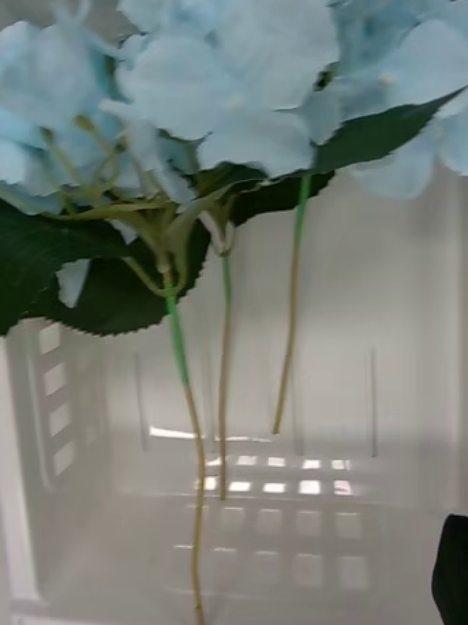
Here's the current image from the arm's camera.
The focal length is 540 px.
I want to know how far pixel column 448, row 546 is from the camera. Use cm. Use a full sentence.
The depth of pixel column 448, row 546 is 10.9 centimeters.
distance from camera to pixel column 464, row 158, in cm? Use a full sentence.
The z-distance from the camera to pixel column 464, row 158 is 24.9 centimeters.
I need the actual distance from pixel column 47, row 527 to pixel column 333, row 511, not the on-screen one. Use cm. Use a full sentence.
As the crow flies, pixel column 47, row 527 to pixel column 333, row 511 is 18.1 centimeters.
Need to know if pixel column 34, row 351 is further from the camera than pixel column 261, row 44. True or false?
True.
In this picture, how far from the camera is pixel column 333, row 511, in cm? Use a full sentence.
Along the camera's viewing axis, pixel column 333, row 511 is 36.7 centimeters out.
I need to know if pixel column 47, row 527 is closer than 20 centimeters to the camera. True or false?
False.
